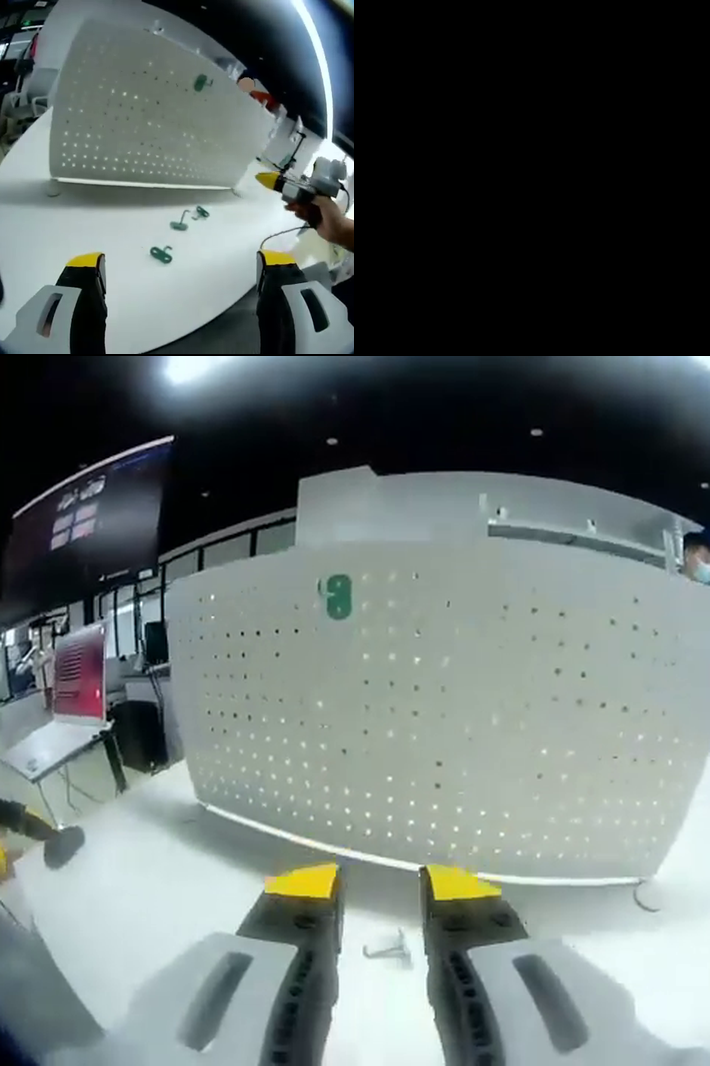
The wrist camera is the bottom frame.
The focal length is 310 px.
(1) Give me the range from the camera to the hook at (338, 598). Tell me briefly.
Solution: The depth is 11.4 inches.
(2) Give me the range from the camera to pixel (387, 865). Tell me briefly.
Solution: The depth is 14.0 inches.
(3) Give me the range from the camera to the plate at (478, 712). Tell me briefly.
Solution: The depth is 10.6 inches.
